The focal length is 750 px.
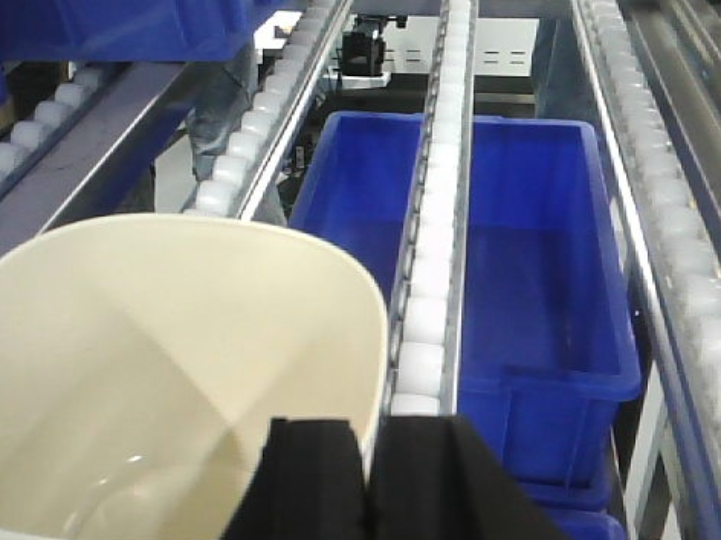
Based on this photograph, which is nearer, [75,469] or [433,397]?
[75,469]

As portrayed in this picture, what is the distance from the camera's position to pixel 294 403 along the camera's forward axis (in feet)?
0.950

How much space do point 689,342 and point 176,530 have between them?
10.61 inches

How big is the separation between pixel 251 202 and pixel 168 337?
0.746ft

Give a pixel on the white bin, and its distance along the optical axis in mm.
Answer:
(106,382), 290 mm

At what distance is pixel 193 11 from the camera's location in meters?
0.572

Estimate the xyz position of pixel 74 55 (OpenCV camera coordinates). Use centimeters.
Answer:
(-22.6, -17.0, 60.2)

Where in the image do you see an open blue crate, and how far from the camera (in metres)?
[535,275], 0.907 metres

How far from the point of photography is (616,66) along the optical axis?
620mm

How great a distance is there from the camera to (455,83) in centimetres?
60.0

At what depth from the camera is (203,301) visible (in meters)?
0.284

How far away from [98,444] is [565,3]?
0.775 metres

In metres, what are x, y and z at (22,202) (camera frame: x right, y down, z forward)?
(-0.196, -0.040, 0.443)

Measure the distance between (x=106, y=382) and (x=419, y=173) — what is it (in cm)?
27.5

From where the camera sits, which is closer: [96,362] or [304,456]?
[304,456]

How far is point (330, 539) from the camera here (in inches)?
3.35

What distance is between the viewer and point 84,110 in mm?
607

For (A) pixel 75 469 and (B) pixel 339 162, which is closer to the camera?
(A) pixel 75 469

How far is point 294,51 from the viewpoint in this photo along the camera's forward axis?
0.684 metres
